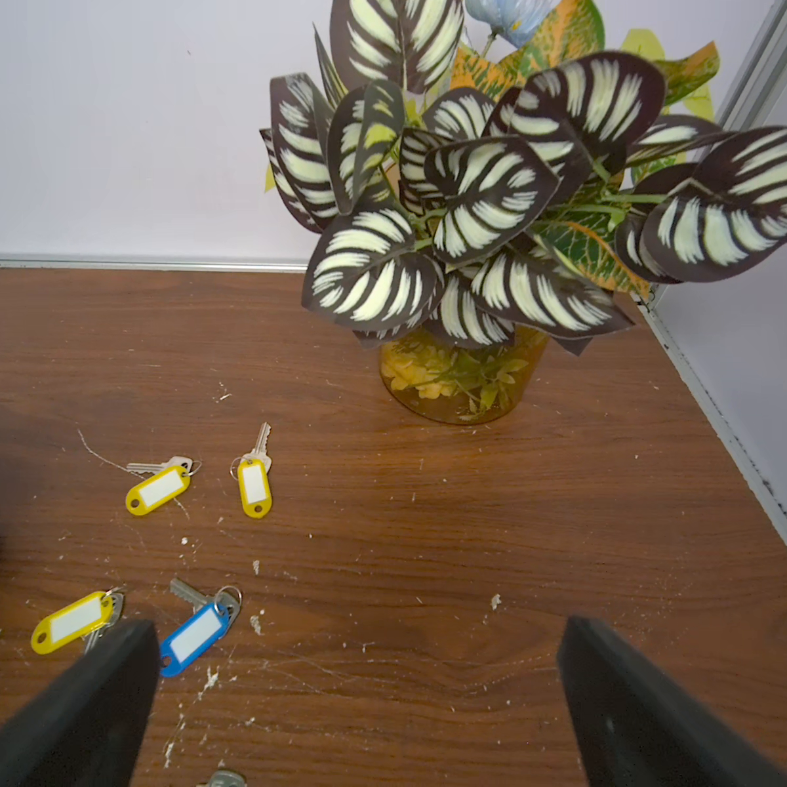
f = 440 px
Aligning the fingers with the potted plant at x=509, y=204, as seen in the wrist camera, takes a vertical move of 2.9 inches up.
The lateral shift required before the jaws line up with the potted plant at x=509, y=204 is 2.3 inches right.
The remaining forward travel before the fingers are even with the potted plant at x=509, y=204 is 4.9 inches.
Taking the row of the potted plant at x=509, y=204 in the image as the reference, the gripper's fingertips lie below it.
